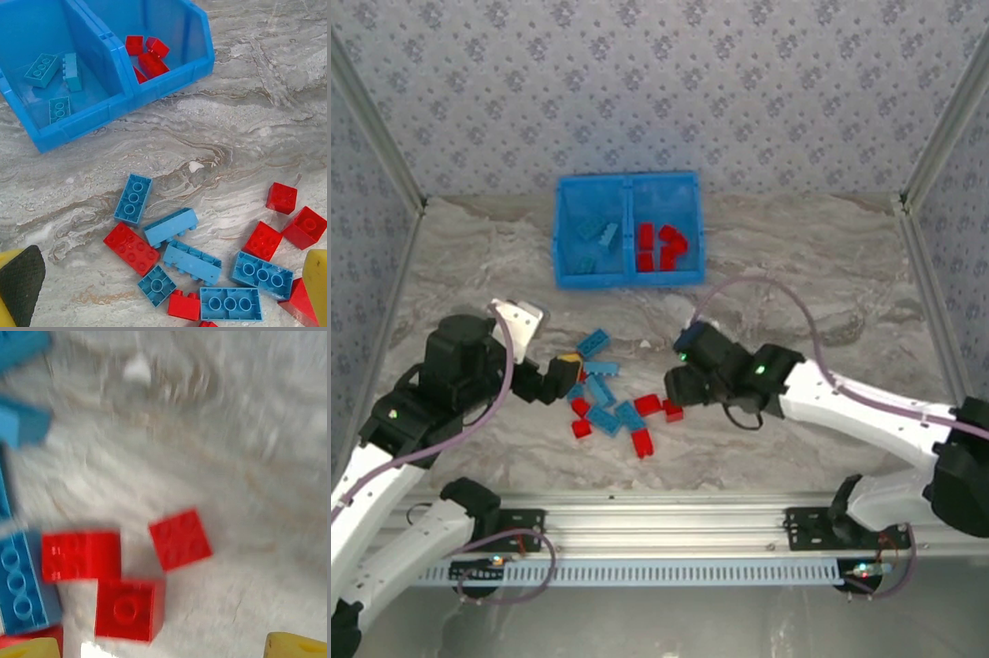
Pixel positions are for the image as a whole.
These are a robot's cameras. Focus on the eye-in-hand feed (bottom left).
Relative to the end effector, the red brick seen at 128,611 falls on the left.
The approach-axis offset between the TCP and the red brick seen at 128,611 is 7 centimetres.
